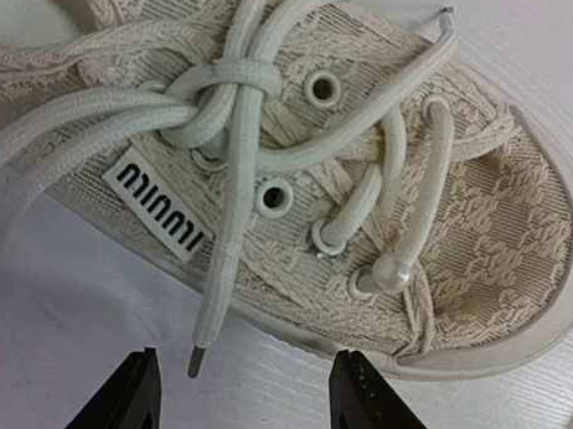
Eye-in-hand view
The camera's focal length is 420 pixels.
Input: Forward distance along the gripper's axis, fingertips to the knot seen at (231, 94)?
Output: around 1.2 cm
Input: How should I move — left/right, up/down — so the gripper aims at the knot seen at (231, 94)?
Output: 0.4 cm to the left, 6.4 cm up
